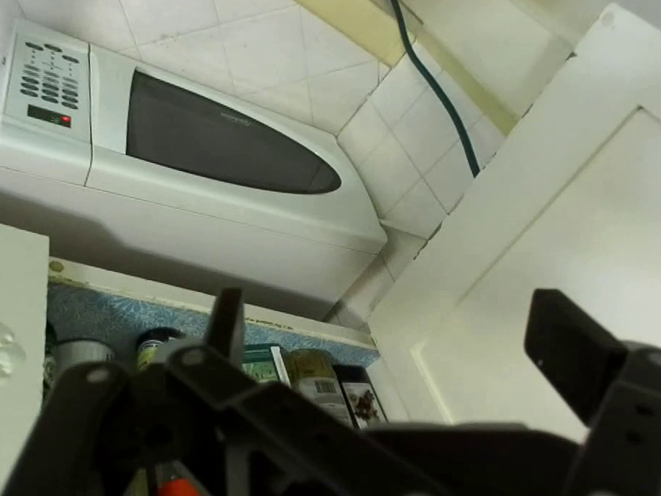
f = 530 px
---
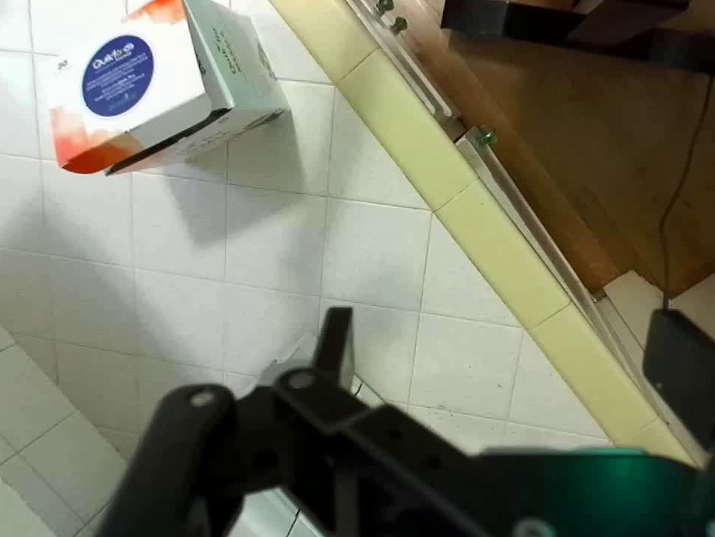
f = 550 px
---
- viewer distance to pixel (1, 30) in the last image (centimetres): 58.1
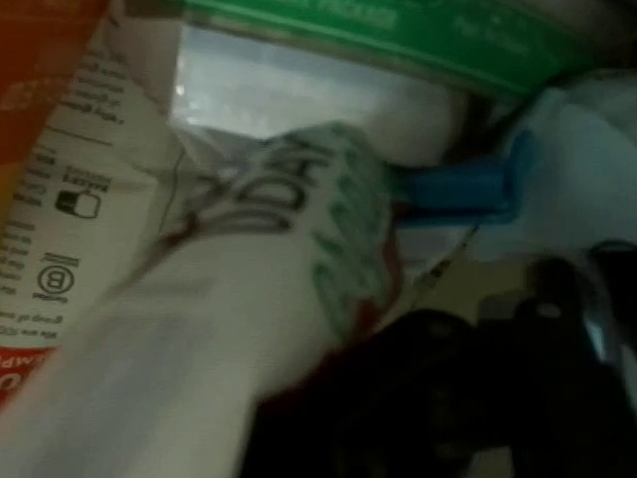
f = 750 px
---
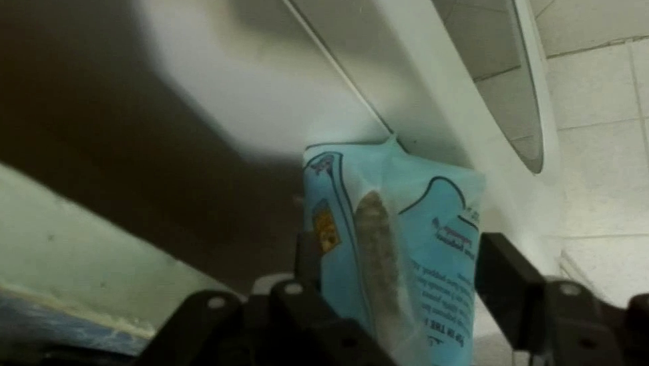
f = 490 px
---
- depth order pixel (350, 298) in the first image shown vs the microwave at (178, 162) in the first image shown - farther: pixel (350, 298) in the first image shown
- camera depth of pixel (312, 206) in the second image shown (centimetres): 56.2
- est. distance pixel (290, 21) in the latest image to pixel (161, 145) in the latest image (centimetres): 10.6
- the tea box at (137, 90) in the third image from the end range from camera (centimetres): 42.7
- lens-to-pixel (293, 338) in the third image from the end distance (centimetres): 60.7
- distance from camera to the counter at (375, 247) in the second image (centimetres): 55.9
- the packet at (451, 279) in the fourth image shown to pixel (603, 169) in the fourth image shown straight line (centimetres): 28.5
